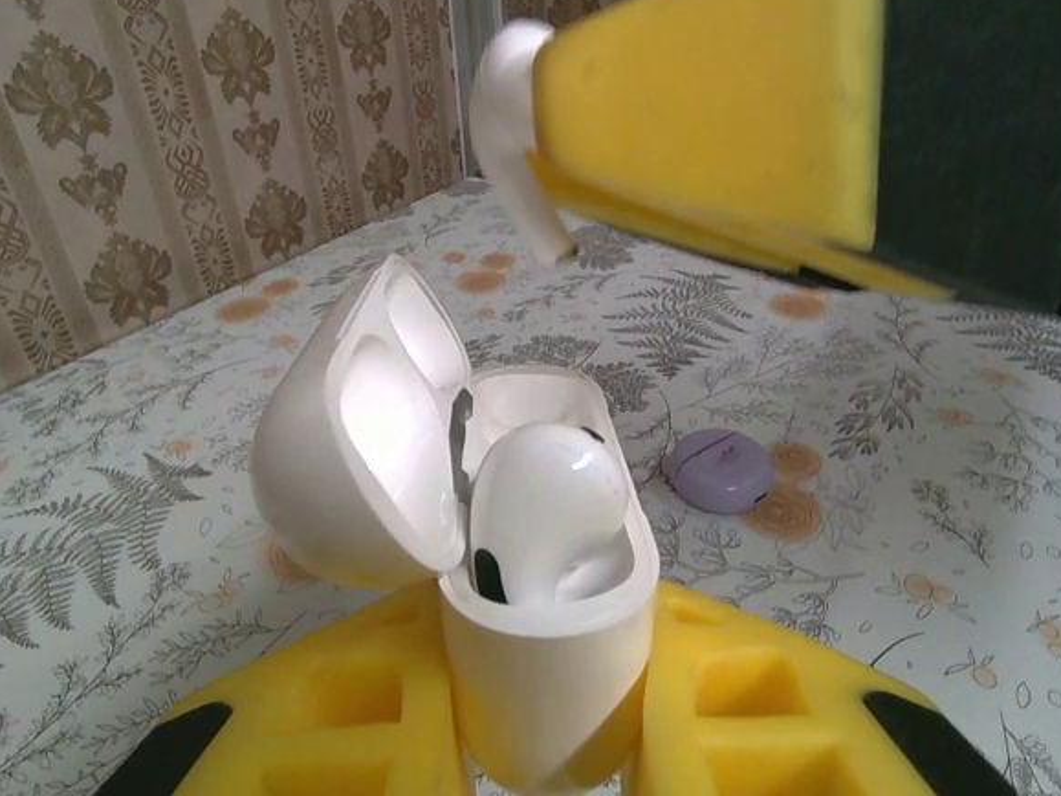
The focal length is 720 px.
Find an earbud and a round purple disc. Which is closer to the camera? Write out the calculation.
Earbud: pixel (552, 492), depth ≈ 6.4 cm
Round purple disc: pixel (719, 470), depth ≈ 33.6 cm
Compare the depths: 6.4 < 33.6
Closer: earbud
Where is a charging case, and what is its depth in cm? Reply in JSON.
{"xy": [361, 475], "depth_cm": 5.8}
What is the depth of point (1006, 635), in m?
0.28
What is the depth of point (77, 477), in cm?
37.8
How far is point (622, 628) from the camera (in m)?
0.06
